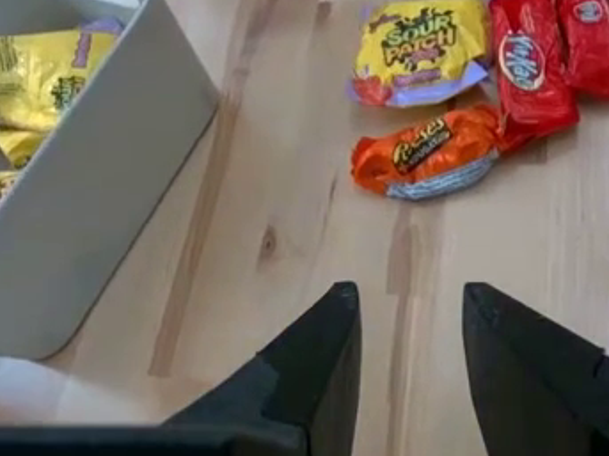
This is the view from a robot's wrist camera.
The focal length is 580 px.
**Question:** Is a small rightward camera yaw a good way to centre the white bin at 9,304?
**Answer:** No

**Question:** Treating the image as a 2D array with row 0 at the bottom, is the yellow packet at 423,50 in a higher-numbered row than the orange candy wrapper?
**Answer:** Yes

